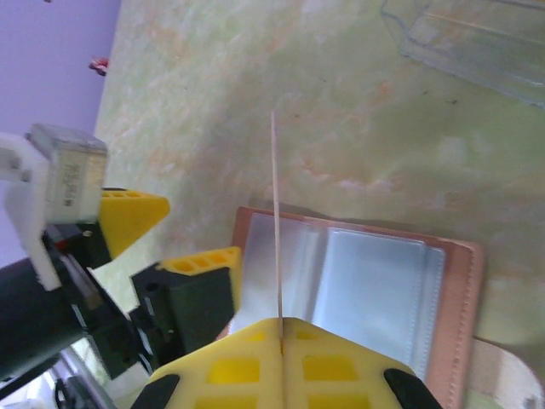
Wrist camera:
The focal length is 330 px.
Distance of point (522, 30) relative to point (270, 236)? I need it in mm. 180 millimetres.
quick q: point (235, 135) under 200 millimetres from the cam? No.
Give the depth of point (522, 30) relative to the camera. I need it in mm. 151 millimetres.
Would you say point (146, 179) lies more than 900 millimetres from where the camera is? No.
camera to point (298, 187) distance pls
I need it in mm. 230 millimetres.
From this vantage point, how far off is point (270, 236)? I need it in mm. 241 millimetres.
